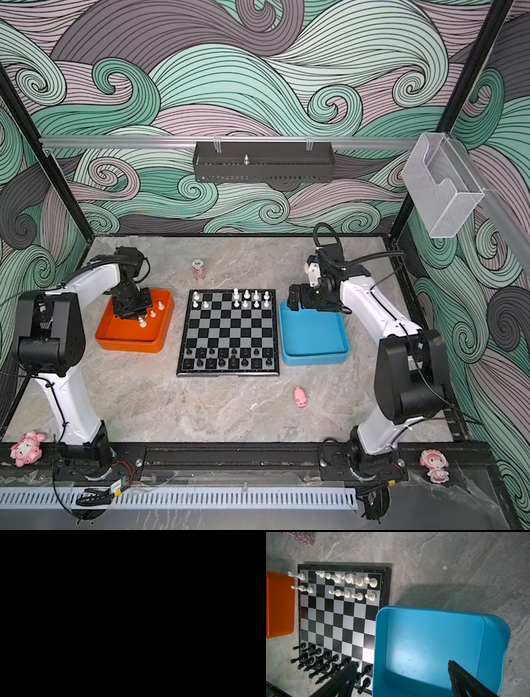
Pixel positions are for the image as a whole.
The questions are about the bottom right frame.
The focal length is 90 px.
fingertip-to-blue tray at (x=437, y=632) lateral offset: 7.3 cm to the right
the blue tray at (x=437, y=632) approach-axis distance ahead of gripper: 8.7 cm
